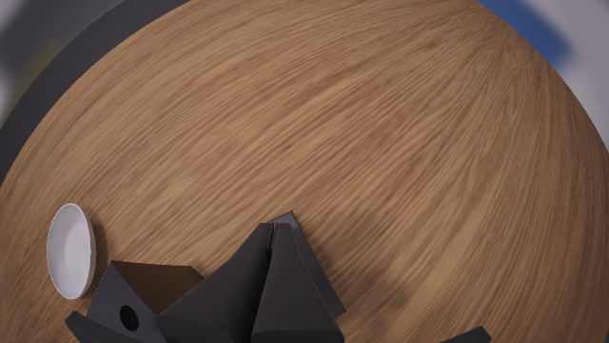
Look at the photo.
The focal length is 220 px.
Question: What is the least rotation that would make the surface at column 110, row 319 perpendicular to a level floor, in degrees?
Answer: 90°

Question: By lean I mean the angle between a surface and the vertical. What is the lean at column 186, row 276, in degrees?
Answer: 0°

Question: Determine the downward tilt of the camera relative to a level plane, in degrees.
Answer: 67°

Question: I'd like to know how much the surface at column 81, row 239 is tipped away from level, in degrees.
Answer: 0°

